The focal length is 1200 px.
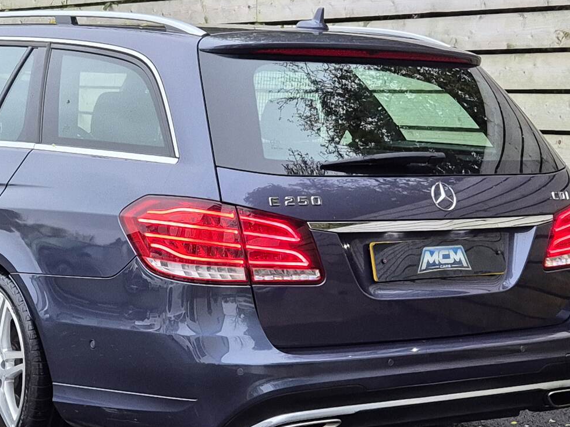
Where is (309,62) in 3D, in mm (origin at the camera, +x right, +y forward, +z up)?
(78, 3897, 488)

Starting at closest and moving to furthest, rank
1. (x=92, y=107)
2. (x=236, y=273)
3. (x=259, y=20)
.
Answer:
(x=236, y=273), (x=92, y=107), (x=259, y=20)

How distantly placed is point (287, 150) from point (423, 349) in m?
0.73

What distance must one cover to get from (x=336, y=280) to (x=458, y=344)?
47 cm

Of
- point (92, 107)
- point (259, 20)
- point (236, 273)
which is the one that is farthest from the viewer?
point (259, 20)

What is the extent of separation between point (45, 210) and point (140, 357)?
0.66 metres

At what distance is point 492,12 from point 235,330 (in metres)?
3.07

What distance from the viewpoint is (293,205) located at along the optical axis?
3.50 metres

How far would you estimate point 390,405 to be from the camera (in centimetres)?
361

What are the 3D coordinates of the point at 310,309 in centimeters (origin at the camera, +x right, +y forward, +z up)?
(7, 350, -28)

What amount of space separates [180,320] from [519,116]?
1.53m

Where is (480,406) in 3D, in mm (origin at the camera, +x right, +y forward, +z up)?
(613, 3815, -609)

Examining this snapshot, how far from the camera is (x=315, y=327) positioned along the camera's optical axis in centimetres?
351

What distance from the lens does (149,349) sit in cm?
355

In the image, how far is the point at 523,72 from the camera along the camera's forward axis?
19.2ft

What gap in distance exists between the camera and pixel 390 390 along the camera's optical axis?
3587 millimetres

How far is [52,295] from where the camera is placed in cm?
384

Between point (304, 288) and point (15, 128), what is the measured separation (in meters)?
1.44

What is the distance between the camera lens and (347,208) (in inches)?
140

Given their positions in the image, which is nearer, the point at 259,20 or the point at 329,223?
the point at 329,223

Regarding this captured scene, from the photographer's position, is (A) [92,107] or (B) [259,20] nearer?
(A) [92,107]

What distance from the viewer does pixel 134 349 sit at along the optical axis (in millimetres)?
3590
